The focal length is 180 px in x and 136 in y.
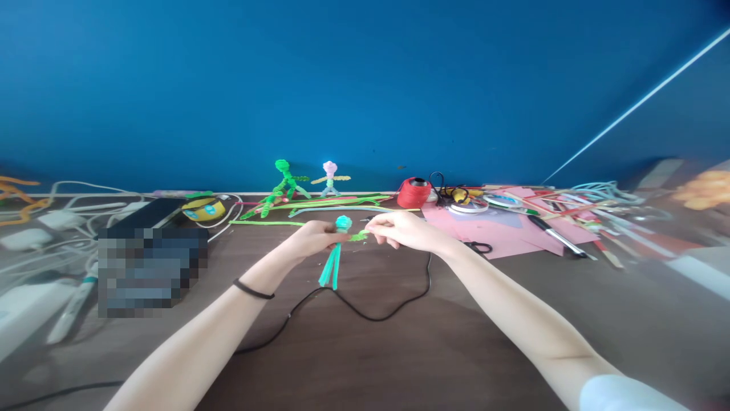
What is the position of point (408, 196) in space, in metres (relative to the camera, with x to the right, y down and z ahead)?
(0.120, -0.036, 0.442)

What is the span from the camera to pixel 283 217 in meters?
0.411

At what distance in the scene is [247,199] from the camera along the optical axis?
0.465 metres

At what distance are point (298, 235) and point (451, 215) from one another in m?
0.374

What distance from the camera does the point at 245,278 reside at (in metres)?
0.203

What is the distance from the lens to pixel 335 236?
0.263 meters

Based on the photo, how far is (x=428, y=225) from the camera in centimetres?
22.7

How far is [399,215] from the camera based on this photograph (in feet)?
0.813

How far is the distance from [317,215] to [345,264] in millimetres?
167

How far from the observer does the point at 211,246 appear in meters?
0.346

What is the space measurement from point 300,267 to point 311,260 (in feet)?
0.083

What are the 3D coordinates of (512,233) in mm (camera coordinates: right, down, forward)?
(349, 78, 413)

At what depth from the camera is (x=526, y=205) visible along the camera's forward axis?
48.2 centimetres

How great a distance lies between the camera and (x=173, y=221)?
14.81 inches

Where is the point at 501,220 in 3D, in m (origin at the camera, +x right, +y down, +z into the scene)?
(0.350, 0.043, 0.446)

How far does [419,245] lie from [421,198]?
24.0cm
